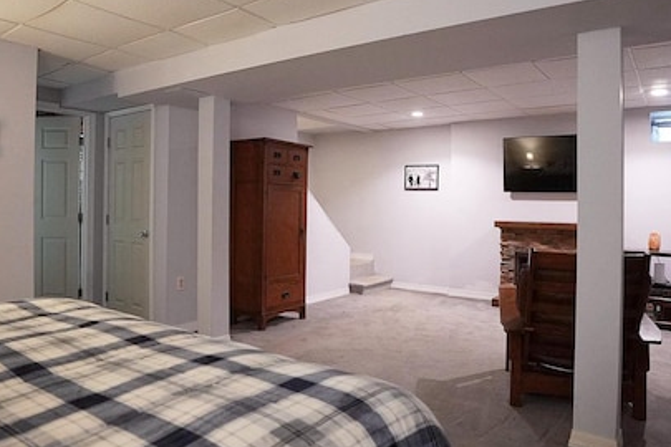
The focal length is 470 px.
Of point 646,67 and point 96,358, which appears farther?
point 646,67

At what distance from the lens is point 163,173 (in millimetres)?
4512

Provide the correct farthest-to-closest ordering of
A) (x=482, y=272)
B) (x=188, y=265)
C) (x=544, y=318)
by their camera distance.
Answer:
(x=482, y=272) → (x=188, y=265) → (x=544, y=318)

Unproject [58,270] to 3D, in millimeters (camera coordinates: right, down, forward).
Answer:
(-2988, 503, 4942)

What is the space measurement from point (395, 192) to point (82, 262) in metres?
4.41

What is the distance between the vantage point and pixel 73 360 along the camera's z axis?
1.38m

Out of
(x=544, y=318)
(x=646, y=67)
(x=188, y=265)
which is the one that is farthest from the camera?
(x=188, y=265)

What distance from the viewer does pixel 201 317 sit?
425 cm

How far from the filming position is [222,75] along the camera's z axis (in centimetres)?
343

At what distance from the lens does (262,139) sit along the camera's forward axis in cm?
463

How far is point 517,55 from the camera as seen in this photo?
295cm

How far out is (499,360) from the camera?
3.99 metres

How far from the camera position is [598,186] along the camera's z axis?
8.15 ft

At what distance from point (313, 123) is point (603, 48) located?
466 cm

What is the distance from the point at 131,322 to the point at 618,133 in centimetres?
241

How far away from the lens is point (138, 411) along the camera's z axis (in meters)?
1.05

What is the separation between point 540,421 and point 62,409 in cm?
268

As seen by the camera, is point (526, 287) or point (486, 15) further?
point (526, 287)

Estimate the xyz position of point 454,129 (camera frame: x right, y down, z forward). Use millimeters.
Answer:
(1629, -1312, 6655)

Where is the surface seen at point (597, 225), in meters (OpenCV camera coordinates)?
(1.31, 0.01, 2.50)

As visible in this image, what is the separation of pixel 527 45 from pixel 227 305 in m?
3.18

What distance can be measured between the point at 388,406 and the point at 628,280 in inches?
84.8

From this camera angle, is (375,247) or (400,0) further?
(375,247)
